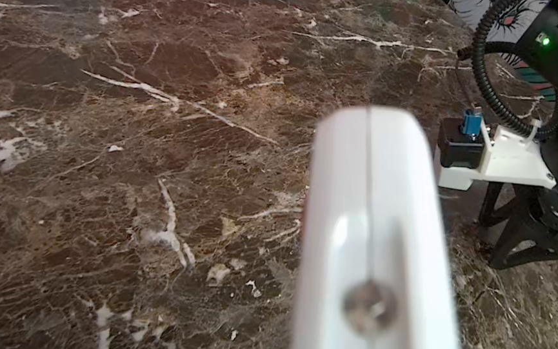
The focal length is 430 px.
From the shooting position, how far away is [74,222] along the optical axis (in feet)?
1.044

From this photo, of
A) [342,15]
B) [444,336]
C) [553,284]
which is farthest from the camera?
[342,15]

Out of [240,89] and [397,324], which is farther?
[240,89]

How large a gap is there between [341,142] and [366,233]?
1.9 centimetres

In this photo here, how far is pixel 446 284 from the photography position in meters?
0.070

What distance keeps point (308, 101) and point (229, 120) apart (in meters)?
0.094

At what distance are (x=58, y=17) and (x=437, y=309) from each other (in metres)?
0.459

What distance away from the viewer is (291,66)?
49.4 cm

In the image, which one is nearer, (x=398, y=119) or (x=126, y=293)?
(x=398, y=119)

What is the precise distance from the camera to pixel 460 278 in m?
0.369

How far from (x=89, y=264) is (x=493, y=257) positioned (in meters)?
0.315

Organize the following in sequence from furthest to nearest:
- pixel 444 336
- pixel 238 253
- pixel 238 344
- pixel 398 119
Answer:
pixel 238 253, pixel 238 344, pixel 398 119, pixel 444 336

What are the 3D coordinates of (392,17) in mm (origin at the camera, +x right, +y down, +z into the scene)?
(185, -241, 663)

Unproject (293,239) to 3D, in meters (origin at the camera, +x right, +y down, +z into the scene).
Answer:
(0.015, 0.045, 0.350)

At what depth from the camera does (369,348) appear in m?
0.065

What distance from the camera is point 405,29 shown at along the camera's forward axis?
65.1 cm

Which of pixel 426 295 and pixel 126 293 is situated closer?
pixel 426 295

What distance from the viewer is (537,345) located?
1.133 feet

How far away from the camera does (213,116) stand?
41.1 centimetres

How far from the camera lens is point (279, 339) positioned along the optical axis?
0.302 m

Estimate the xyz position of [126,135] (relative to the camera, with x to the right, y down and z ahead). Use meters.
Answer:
(-0.113, -0.031, 0.372)

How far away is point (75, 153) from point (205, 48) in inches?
6.84
